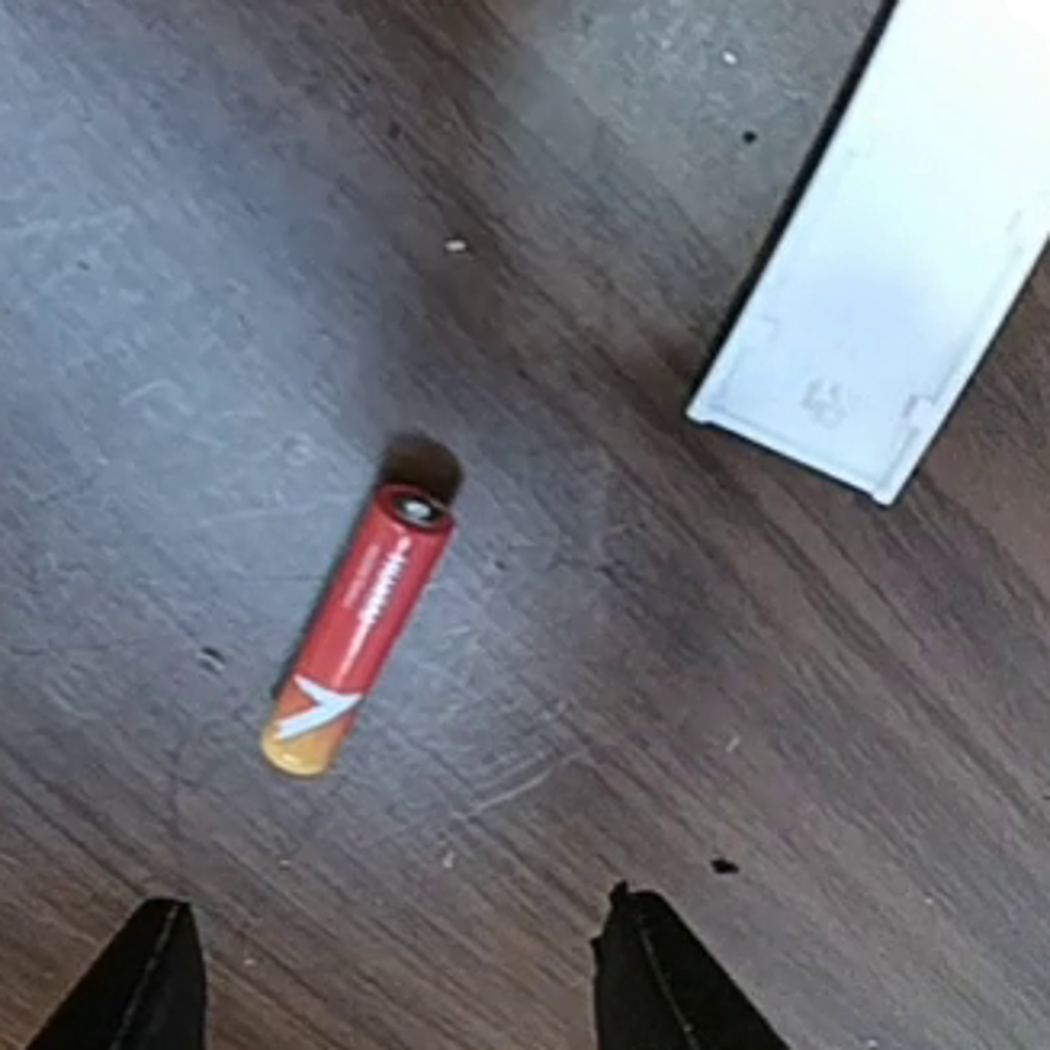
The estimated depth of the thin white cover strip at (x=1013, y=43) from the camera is 10.2 centimeters.
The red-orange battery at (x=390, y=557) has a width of 1.0 centimeters.
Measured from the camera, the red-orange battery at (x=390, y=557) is 12.7 centimeters away.
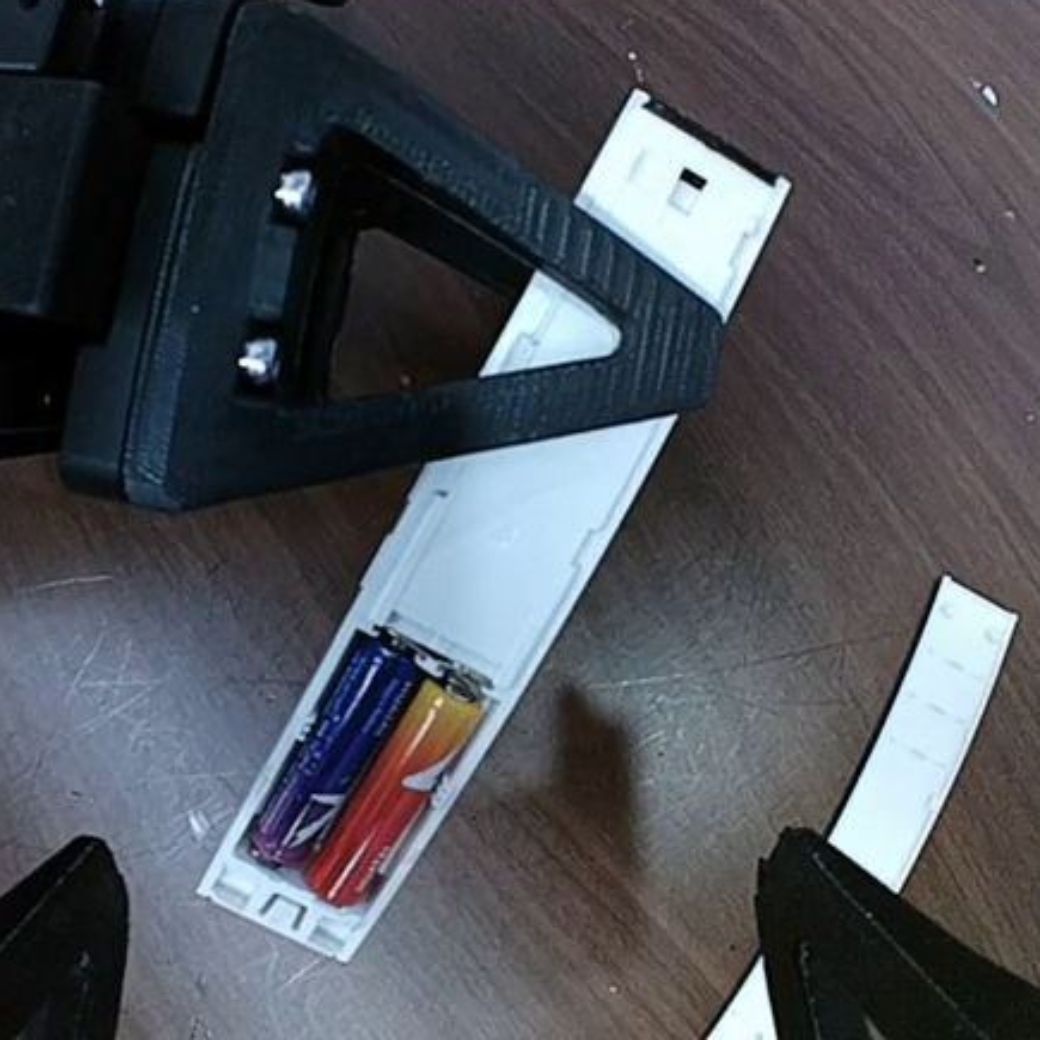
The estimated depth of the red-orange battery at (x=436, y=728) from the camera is 11.8 centimeters.
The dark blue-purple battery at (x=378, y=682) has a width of 1.0 centimeters.
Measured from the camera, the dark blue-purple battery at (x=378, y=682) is 11.8 centimeters away.
